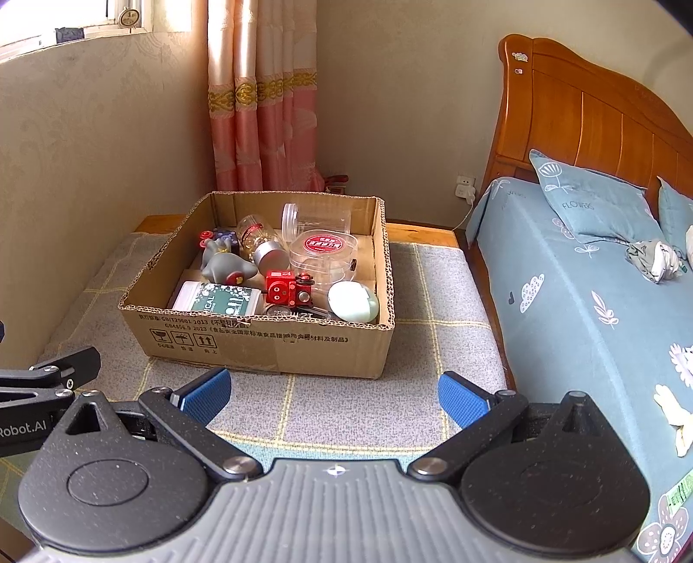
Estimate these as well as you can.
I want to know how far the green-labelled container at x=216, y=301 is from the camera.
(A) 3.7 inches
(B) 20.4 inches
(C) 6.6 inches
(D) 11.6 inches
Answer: D
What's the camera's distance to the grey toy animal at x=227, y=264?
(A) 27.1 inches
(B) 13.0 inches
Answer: B
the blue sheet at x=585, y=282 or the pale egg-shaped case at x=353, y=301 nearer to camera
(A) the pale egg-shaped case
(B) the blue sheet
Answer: A
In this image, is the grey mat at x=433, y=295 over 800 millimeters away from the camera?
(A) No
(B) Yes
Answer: A
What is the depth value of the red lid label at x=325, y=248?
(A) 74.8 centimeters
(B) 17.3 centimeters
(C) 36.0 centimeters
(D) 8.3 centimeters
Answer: C
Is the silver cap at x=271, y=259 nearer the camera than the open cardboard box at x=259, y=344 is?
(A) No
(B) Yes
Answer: A
